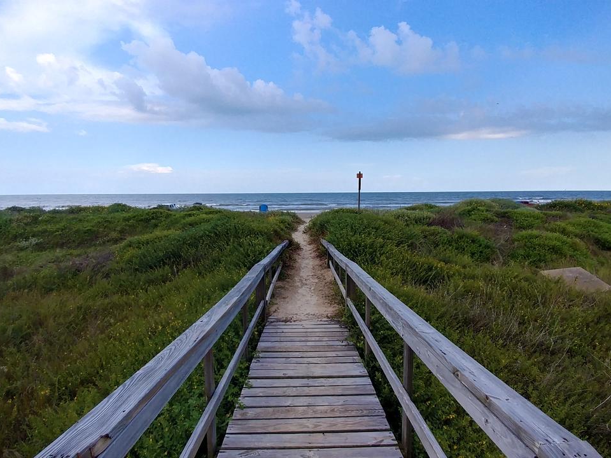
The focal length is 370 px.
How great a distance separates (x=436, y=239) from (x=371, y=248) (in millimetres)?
4213

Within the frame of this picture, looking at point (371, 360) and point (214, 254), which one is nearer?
point (371, 360)

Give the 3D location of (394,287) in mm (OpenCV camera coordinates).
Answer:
(1496, 973, 6110)

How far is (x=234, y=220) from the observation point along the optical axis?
42.8 ft

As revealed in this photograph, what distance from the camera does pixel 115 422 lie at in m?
1.33

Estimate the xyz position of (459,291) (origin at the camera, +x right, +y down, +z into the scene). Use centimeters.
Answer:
(293, 118, 695)

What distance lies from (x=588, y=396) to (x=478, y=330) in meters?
1.75

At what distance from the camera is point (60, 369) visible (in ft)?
16.0

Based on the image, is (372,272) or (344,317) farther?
(372,272)

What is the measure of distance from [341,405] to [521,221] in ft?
54.8

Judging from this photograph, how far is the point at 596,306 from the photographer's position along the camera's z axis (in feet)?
21.9

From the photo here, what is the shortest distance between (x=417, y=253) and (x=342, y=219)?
3788mm

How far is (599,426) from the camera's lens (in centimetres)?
356

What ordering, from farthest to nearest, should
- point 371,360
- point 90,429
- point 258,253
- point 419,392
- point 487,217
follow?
1. point 487,217
2. point 258,253
3. point 371,360
4. point 419,392
5. point 90,429

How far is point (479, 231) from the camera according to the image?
586 inches

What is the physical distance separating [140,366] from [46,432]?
115 cm

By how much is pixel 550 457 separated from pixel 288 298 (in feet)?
21.1

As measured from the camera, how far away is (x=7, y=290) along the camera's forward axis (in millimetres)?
8761

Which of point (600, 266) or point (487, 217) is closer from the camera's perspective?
point (600, 266)

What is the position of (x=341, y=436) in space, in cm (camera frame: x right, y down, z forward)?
(28, 163, 287)

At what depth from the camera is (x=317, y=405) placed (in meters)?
3.32

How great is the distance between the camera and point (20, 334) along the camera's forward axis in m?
6.13

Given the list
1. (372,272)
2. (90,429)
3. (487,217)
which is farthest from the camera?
(487,217)
